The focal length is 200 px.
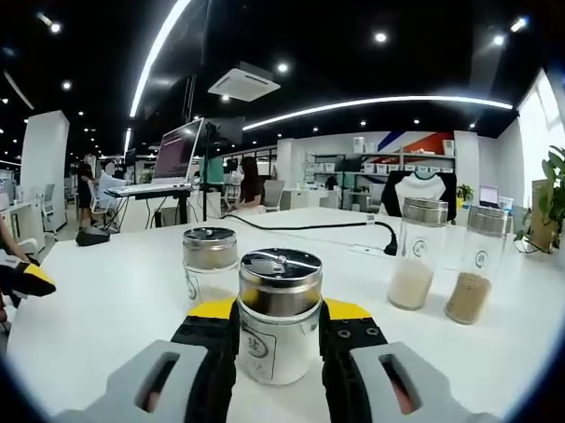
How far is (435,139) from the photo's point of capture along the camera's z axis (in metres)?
3.551

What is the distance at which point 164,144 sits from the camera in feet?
2.405

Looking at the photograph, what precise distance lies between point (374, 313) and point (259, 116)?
5332 mm

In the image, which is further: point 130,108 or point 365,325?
point 130,108

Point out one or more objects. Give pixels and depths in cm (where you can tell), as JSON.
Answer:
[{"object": "black cable", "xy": [309, 228]}, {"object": "table", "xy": [104, 297]}, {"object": "steel cap", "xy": [280, 269], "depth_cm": 9.1}, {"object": "bottle", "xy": [280, 310], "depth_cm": 8.2}]

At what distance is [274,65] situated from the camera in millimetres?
2597

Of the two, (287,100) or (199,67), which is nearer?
(199,67)

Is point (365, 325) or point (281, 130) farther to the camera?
point (281, 130)

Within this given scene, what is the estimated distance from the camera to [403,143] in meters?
4.255

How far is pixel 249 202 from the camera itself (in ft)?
7.443

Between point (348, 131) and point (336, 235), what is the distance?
17.701 ft

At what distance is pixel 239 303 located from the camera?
0.316 feet

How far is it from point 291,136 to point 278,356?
5936mm

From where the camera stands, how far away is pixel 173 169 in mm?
635

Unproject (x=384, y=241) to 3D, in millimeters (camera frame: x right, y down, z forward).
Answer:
(248, 73, 430)

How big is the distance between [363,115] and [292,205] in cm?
331.2

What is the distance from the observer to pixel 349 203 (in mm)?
4946

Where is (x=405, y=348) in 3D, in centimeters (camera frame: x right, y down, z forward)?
(4.7, 5.2, 5.0)
